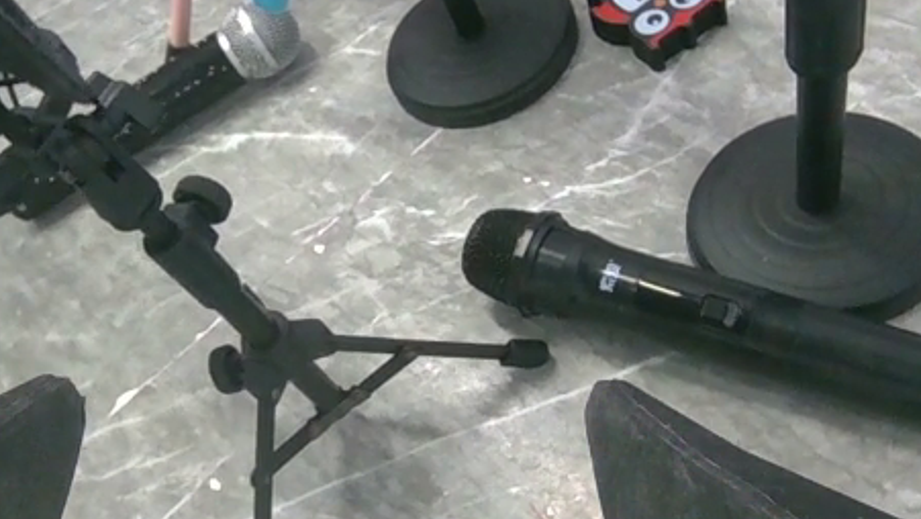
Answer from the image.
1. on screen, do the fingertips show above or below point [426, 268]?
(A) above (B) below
(B) below
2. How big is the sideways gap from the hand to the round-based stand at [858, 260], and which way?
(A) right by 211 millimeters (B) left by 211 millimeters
(A) right by 211 millimeters
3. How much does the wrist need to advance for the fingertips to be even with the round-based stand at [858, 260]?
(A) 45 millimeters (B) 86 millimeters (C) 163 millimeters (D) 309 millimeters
(C) 163 millimeters
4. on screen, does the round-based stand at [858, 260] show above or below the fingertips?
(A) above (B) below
(A) above
